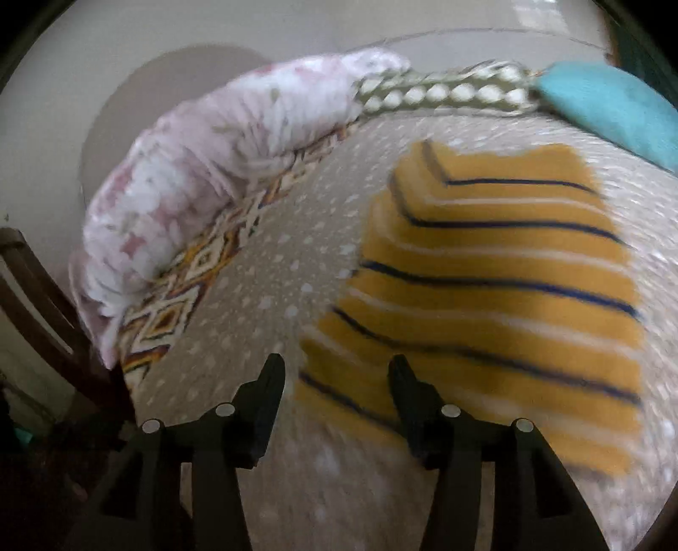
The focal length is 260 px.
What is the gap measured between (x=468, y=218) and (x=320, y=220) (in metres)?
0.201

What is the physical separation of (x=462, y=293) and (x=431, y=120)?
0.459 m

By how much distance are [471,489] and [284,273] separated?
25.6 cm

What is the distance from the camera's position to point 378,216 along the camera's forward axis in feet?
0.620

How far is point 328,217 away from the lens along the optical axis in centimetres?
31.1

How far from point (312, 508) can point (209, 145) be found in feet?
1.734

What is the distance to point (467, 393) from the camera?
0.102 meters

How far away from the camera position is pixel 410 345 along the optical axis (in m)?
0.130

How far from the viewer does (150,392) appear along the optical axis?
0.228 m

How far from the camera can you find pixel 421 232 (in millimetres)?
160

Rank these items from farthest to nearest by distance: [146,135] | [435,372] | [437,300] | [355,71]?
1. [355,71]
2. [146,135]
3. [437,300]
4. [435,372]

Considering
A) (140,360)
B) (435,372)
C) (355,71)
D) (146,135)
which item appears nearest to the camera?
(435,372)

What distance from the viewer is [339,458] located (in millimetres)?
137

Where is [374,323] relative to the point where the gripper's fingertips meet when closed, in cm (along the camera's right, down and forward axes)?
(2.2, -1.9, 1.7)

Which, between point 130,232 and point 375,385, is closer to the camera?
point 375,385

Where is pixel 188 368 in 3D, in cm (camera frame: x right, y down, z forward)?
(-15.2, 7.9, 23.3)

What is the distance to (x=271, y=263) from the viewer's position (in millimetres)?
293

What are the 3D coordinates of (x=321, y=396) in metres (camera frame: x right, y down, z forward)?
(-0.008, 0.063, 0.149)

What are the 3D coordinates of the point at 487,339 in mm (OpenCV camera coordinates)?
(73, 23, 108)

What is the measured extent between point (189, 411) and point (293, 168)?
494 millimetres

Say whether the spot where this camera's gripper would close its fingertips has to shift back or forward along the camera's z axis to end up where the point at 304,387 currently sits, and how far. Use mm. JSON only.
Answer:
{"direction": "forward", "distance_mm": 26}

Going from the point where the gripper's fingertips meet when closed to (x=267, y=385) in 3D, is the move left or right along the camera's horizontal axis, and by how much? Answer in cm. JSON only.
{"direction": "left", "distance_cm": 2.7}

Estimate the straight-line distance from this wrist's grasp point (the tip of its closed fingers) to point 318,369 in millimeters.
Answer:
30

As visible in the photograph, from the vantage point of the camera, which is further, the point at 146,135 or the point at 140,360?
the point at 146,135

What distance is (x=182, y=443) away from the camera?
6.1 cm

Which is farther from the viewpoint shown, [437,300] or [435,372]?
[437,300]

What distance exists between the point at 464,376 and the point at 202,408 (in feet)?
0.682
